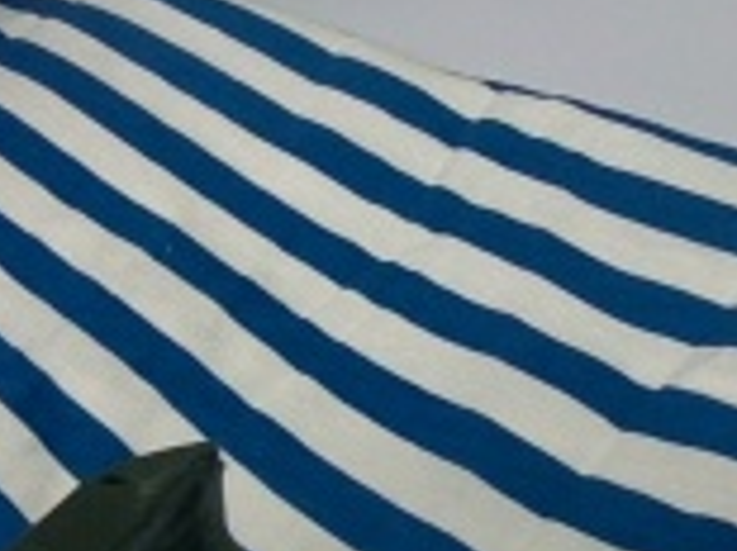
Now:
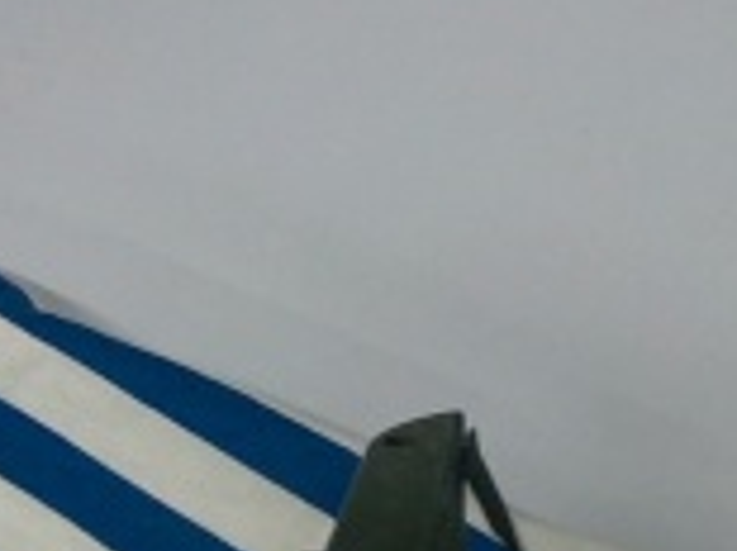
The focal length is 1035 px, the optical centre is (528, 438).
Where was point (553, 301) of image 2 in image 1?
out of view
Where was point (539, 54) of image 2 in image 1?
out of view
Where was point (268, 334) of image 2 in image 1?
out of view
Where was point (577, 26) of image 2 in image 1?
out of view
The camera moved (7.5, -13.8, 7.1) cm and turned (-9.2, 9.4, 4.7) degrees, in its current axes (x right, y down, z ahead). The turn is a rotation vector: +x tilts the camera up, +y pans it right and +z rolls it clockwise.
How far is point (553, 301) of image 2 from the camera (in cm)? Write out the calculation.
Match in image 1: out of view, so can't triangulate
Depth ≈ 16.8 cm
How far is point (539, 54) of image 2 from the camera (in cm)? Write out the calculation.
Match in image 1: out of view, so can't triangulate
Depth ≈ 19.6 cm
